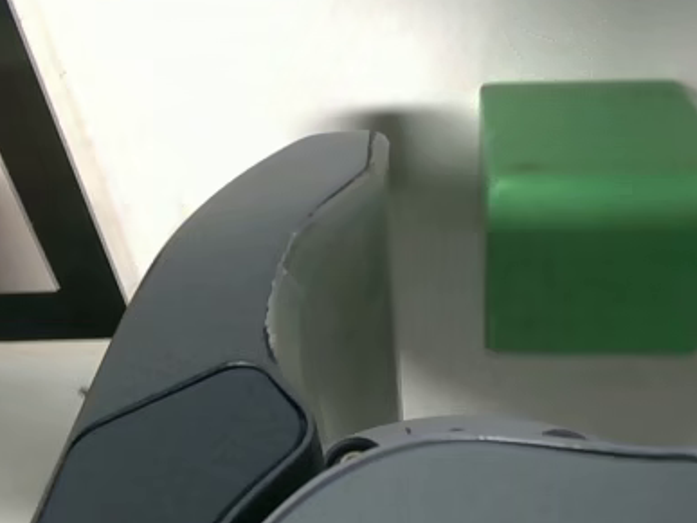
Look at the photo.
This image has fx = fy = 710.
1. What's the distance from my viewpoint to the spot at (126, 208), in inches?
Approximately 6.9 inches.
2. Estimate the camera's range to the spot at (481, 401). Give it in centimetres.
Close to 20.1 centimetres.
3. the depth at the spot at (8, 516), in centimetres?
That's 26.5 centimetres.
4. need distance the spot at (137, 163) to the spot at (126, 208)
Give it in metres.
Somewhere around 0.014 metres.
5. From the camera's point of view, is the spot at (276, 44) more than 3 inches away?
Yes
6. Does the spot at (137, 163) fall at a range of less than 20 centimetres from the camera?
Yes
